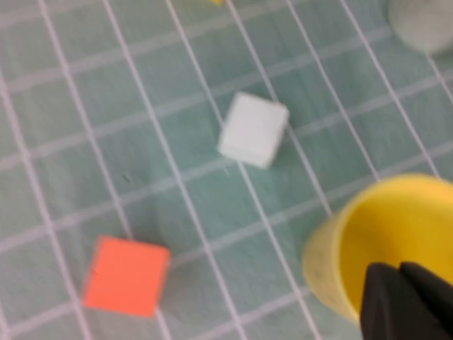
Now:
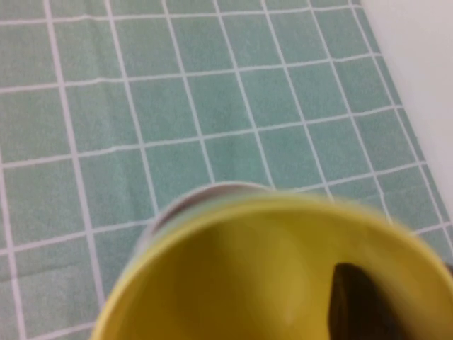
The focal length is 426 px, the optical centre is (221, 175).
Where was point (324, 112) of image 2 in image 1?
out of view
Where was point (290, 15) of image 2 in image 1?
out of view
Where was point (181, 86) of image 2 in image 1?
out of view
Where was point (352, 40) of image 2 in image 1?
out of view
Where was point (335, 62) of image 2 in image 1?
out of view
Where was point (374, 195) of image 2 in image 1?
out of view
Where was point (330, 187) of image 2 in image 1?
out of view
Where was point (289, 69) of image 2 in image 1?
out of view
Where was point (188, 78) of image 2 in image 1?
out of view
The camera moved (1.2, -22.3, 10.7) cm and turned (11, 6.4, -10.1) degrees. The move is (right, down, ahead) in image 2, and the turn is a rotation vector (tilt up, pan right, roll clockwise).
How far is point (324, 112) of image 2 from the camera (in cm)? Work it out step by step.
Same point in image 1: out of view, so can't triangulate
Estimated depth ≈ 33.2 cm
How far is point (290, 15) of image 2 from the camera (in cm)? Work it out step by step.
Same point in image 1: out of view, so can't triangulate
Estimated depth ≈ 35.8 cm
